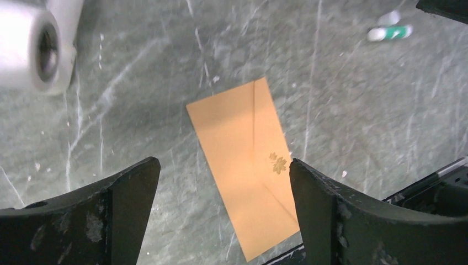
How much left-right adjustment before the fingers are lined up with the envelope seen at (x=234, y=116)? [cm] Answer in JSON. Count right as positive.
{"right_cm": 0.7}

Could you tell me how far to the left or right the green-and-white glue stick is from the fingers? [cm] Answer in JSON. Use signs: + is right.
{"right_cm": 22.9}

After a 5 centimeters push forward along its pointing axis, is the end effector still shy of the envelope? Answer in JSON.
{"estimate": true}

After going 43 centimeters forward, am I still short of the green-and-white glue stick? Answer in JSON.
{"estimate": false}

